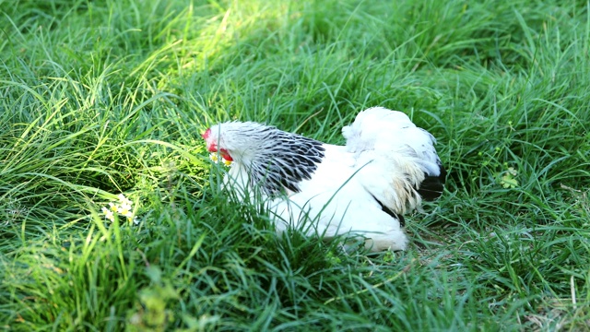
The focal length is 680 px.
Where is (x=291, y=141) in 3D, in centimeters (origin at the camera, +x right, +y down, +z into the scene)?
(-2, -13, 373)

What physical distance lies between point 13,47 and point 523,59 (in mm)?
3859

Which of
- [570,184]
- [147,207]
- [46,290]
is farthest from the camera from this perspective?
[570,184]

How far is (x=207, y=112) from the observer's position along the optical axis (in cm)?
446

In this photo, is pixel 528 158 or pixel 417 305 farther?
pixel 528 158

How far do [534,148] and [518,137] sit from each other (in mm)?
133

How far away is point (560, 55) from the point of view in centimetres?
503

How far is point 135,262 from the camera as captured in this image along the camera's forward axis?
289 centimetres

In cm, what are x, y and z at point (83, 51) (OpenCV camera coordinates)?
(-155, -84, 495)

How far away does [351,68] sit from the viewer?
473 cm

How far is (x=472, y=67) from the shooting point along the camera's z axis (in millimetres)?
5371

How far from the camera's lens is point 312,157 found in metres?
3.70

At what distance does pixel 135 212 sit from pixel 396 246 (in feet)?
4.52

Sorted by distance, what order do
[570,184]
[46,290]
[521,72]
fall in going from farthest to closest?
[521,72]
[570,184]
[46,290]

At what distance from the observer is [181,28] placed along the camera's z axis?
5.59 m

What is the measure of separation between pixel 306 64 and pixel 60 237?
219 centimetres

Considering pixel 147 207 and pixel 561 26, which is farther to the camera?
pixel 561 26

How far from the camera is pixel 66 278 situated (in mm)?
2775

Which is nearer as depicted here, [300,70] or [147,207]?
[147,207]

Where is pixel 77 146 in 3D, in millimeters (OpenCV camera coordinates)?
(-1244, -114, 3883)

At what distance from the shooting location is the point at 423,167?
3.69m

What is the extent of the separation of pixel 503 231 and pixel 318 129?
4.59ft

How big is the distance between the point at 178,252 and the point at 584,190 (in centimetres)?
266
